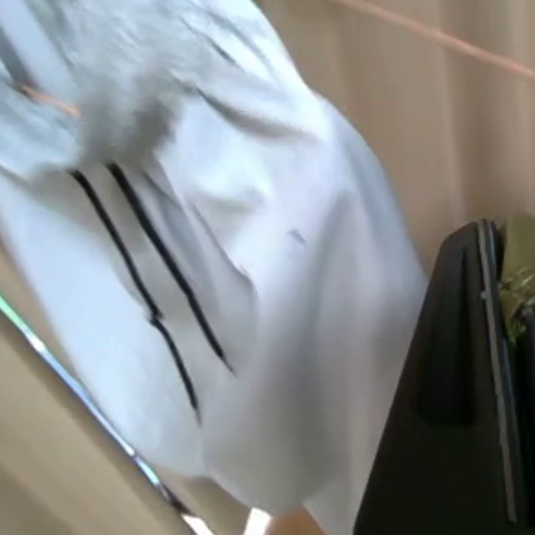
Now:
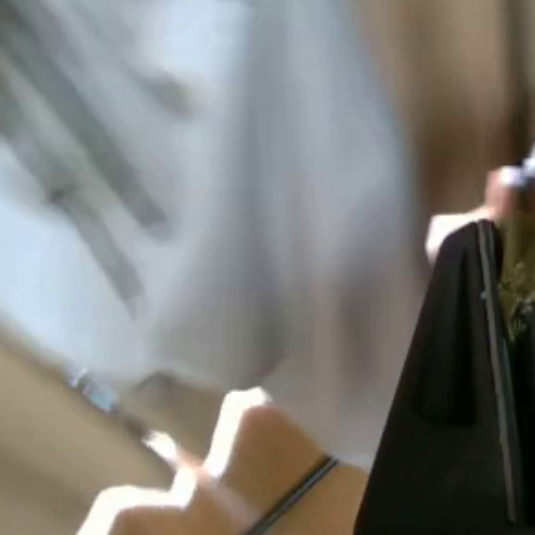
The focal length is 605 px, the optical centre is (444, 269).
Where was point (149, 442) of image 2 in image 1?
[189, 519]
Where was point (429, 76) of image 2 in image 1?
[485, 187]
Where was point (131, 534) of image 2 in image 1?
out of view
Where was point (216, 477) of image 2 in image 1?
out of view
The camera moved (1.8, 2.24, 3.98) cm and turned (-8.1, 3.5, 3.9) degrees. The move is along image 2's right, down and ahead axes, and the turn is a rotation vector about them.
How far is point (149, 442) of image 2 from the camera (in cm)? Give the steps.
In image 1: (189, 519)
Lens distortion: small
Corrected for the turn = (189, 519) rotated by (8.1, -3.5, -3.9) degrees = (173, 446)
Disparity in x = 173 − 149 = 24 px
Pixels from centre = 173 − 444 = -271 px
Depth = (focal length × move right − pixels from centre × move ahead) / disparity = (605 × 1.8 − (-271) × 3.98) / 24 = (1089 − (-1078.58)) / 24 = 2167.58 / 24 = 90.3 cm
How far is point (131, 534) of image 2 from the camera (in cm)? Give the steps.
In image 1: out of view, so can't triangulate
Estimated depth ≈ 97.2 cm
